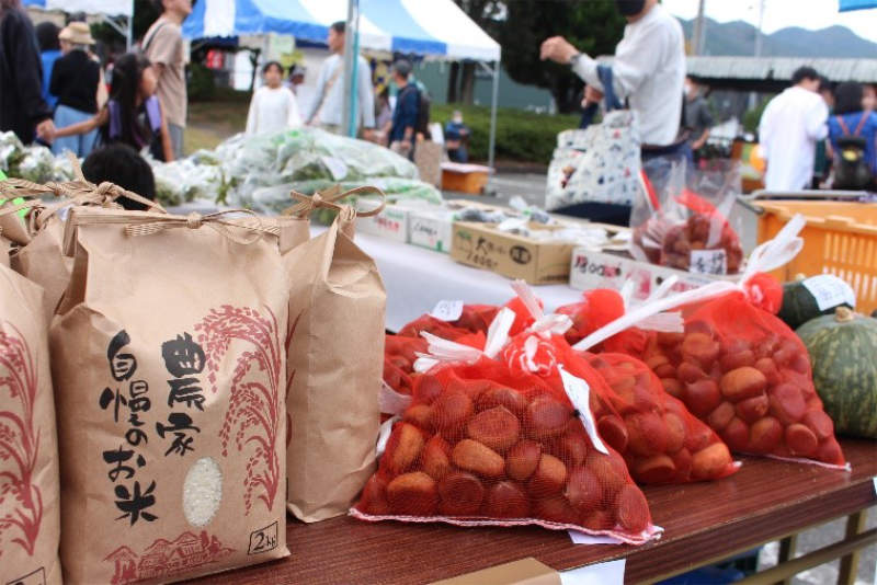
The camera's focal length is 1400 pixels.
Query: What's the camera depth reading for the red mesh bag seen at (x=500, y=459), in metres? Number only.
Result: 1.211
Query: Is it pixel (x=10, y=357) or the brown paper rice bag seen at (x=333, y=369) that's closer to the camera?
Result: pixel (x=10, y=357)
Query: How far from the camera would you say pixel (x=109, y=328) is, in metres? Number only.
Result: 1.045
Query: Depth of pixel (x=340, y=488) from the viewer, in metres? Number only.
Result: 1.218
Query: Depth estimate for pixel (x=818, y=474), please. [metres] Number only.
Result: 1.386
